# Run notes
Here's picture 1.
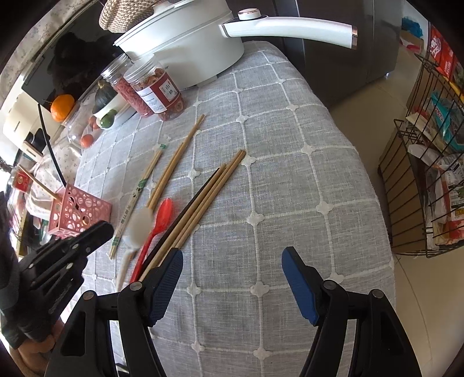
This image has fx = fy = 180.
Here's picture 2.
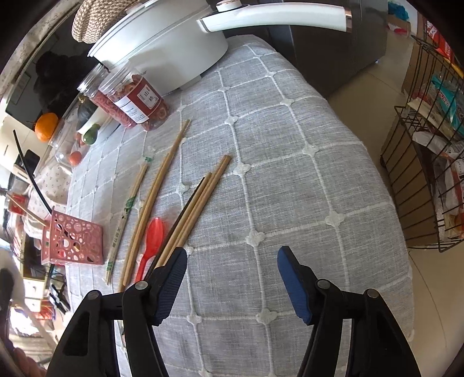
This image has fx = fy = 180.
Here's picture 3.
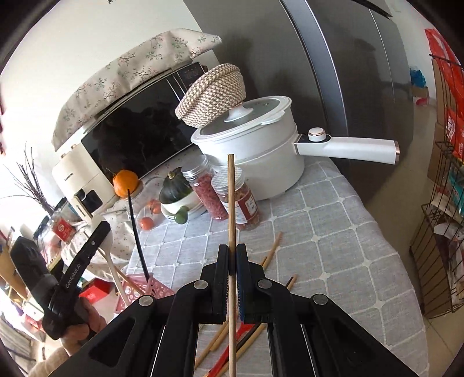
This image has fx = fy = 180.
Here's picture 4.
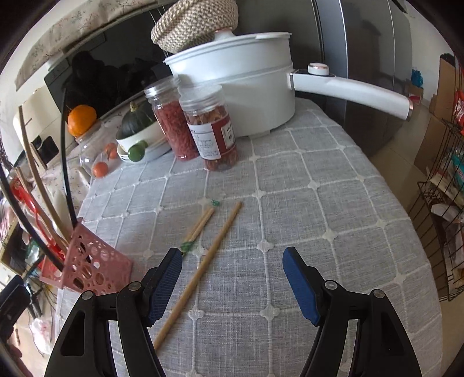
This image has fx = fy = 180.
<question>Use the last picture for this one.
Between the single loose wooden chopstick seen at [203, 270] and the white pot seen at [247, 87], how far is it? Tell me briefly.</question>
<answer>~24.5cm</answer>
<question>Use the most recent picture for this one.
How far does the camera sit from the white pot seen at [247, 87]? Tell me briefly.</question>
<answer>About 21.6cm from the camera.</answer>
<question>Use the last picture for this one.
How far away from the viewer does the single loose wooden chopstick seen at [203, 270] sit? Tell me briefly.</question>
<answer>Looks like 17.9cm.</answer>
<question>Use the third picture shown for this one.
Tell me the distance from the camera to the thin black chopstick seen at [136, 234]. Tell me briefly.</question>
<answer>Around 22.0cm.</answer>
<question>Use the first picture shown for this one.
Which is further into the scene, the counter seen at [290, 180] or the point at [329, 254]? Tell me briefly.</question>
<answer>The counter seen at [290, 180] sits farther back.</answer>
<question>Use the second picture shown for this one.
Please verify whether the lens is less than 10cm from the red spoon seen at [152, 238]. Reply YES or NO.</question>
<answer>NO</answer>
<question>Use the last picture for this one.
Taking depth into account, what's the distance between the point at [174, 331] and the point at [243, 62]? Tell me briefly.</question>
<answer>Approximately 33.2cm.</answer>
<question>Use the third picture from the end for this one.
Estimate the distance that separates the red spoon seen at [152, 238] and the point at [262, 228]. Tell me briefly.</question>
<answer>About 12.2cm, straight-line.</answer>
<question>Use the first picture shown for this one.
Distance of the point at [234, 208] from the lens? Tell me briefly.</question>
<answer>19.1cm from the camera.</answer>
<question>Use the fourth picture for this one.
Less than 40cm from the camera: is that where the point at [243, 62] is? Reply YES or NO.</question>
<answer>YES</answer>
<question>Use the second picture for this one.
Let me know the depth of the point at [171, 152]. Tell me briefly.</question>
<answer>The depth is 21.4cm.</answer>
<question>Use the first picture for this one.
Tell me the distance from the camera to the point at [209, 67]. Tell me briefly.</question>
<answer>Looks like 24.6cm.</answer>
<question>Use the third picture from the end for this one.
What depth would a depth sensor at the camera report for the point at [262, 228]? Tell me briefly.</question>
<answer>The point at [262, 228] sits about 15.3cm away.</answer>
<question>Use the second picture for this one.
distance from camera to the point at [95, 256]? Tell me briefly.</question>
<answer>The camera is 20.6cm from the point at [95, 256].</answer>
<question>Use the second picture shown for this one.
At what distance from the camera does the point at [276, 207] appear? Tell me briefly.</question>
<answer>The point at [276, 207] sits about 15.4cm away.</answer>
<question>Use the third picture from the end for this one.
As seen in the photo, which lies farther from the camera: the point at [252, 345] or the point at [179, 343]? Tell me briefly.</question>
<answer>The point at [179, 343] is the farther one.</answer>
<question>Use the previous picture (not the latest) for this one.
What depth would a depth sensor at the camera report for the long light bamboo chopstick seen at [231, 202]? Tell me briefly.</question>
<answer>That's 13.8cm.</answer>
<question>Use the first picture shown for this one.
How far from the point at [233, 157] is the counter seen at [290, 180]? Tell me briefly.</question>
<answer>7.2cm or so.</answer>
